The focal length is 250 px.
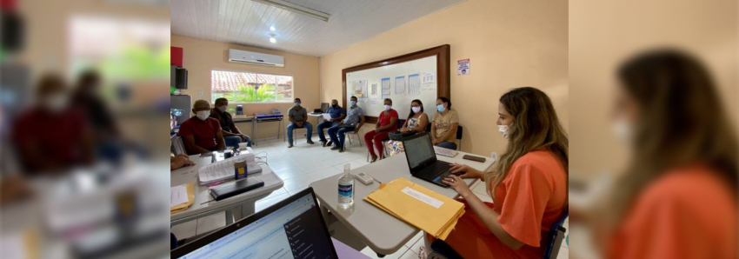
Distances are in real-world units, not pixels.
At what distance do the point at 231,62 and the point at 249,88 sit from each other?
0.69 m

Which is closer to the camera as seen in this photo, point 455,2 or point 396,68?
point 455,2

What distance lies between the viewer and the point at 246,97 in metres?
5.84

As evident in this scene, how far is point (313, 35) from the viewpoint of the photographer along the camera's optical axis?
4797mm

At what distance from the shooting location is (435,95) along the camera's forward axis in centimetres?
374

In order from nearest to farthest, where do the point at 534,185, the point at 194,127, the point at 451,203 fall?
1. the point at 534,185
2. the point at 451,203
3. the point at 194,127

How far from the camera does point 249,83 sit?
5910 millimetres

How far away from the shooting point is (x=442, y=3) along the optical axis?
3359mm

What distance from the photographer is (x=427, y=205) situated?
3.52ft

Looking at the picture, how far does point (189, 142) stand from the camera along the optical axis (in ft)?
8.56

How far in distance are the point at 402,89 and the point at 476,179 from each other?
2957 mm

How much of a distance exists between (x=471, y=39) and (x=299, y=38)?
10.7 feet

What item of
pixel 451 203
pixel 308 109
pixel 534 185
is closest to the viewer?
pixel 534 185

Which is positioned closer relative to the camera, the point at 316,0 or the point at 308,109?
the point at 316,0

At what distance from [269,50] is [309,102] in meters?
1.60

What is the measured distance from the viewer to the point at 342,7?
348cm

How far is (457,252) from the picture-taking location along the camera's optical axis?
3.69 feet

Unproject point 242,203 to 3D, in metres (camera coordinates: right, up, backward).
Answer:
(-0.64, -0.38, -1.28)

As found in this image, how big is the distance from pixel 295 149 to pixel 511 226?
4563 millimetres

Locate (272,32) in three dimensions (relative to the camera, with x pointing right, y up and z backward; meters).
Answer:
(-1.76, 1.76, -4.61)

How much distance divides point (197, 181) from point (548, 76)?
3.18 metres

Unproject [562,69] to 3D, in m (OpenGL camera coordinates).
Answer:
(1.82, 0.57, -2.39)
